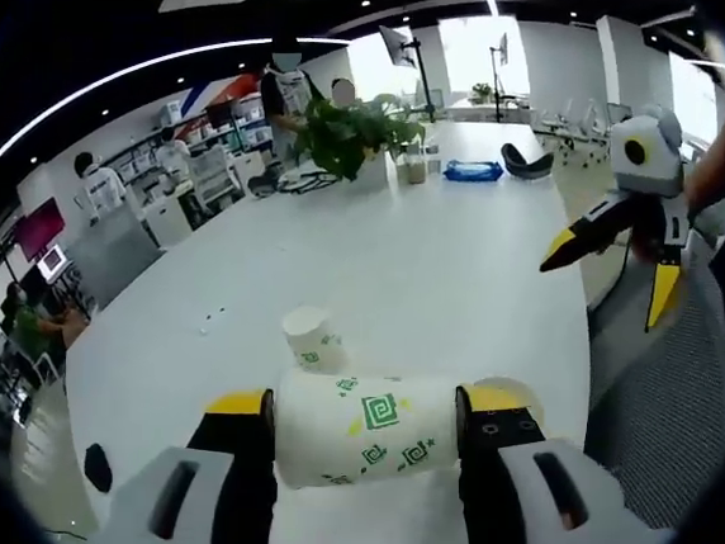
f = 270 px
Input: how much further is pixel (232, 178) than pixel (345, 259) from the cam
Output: Around 216.2 centimeters deeper.
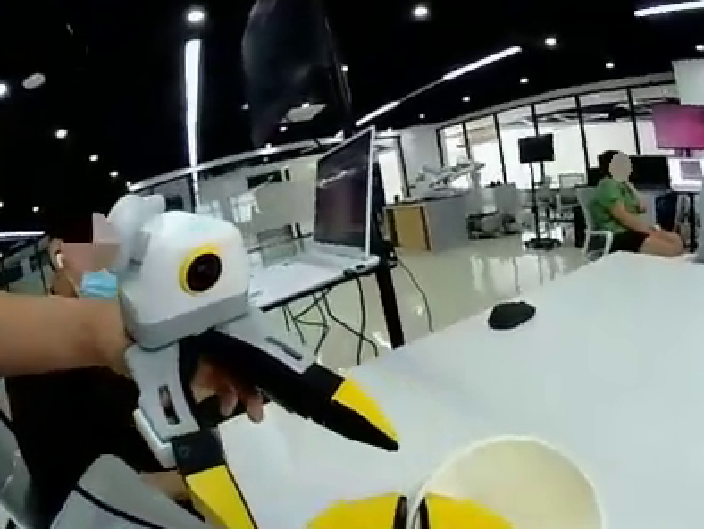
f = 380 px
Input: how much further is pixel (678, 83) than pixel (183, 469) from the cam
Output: Around 271.5 centimeters deeper.
